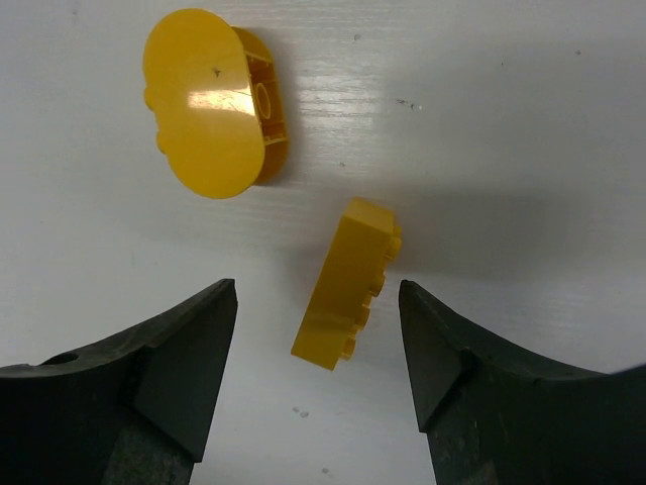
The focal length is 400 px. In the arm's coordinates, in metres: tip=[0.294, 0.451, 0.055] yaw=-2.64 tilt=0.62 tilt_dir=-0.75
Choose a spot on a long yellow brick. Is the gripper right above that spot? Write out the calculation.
Long yellow brick: pixel (346, 286)
Spot straight below the gripper: (316, 289)
Gap right in the image ≈ 0.012 m
Gap up in the image ≈ 0.003 m
Image right, in the arm's axes = (cos(yaw), sin(yaw)) = (cos(-2.64), sin(-2.64)) = (-0.877, -0.481)
Image up, in the arm's axes = (-sin(yaw), cos(yaw)) = (0.481, -0.877)
Move = gap right · image right + gap up · image up = 0.012 · (-0.877, -0.481) + 0.003 · (0.481, -0.877) = (-0.009, -0.008) m
Target = tip + move = (0.294, 0.451) + (-0.009, -0.008) = (0.285, 0.443) m
Length of the move = √((-0.009)² + (-0.008)²) = 0.012 m
Lined up (within 0.02 m)? 0.012 < 0.02, so yes
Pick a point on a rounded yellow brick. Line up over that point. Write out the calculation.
Rounded yellow brick: pixel (211, 103)
Spot straight below the gripper: (316, 289)
Gap right in the image ≈ -0.035 m
Gap up in the image ≈ 0.067 m
Image right, in the arm's axes = (cos(yaw), sin(yaw)) = (cos(-2.64), sin(-2.64)) = (-0.877, -0.481)
Image up, in the arm's axes = (-sin(yaw), cos(yaw)) = (0.481, -0.877)
Move = gap right · image right + gap up · image up = -0.035 · (-0.877, -0.481) + 0.067 · (0.481, -0.877) = (0.063, -0.042) m
Target = tip + move = (0.294, 0.451) + (0.063, -0.042) = (0.357, 0.409) m
Length of the move = √(0.063² + (-0.042)²) = 0.076 m
Lined up already (within 0.02 m)? 0.076 ≥ 0.02, so no
